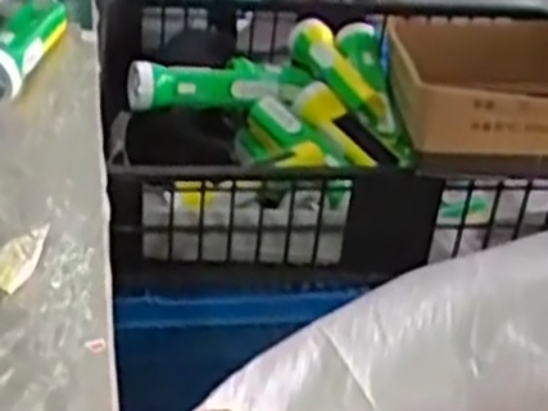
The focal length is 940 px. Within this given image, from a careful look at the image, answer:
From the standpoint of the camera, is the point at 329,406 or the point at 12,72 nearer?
the point at 329,406

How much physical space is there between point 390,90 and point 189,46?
29.5 centimetres

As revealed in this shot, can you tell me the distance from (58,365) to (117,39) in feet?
1.73

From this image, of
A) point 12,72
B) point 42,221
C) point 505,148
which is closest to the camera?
point 42,221

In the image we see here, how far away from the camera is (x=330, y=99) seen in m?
1.05

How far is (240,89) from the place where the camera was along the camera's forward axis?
1.03 metres

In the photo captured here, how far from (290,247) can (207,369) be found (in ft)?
0.48

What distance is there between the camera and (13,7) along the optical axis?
85.9cm

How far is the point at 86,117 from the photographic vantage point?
0.77 metres

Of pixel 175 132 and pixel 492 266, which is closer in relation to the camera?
pixel 492 266

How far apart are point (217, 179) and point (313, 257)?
150 millimetres

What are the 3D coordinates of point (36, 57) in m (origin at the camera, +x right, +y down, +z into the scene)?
(-0.197, -0.123, 0.768)

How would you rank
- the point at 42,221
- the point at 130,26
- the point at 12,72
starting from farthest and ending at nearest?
the point at 130,26 > the point at 12,72 > the point at 42,221

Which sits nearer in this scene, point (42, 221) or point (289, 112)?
point (42, 221)

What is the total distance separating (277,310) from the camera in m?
0.91

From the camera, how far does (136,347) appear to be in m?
0.90

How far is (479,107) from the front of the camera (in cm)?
80.3

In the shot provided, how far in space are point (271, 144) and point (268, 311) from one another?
204 millimetres

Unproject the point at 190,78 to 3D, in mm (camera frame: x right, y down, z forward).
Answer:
(-89, -135, 994)

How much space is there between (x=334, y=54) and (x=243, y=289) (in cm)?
30.9

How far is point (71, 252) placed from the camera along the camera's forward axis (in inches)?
23.89

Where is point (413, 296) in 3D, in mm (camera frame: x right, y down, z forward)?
(107, 69, 726)

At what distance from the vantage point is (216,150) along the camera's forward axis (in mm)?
1033
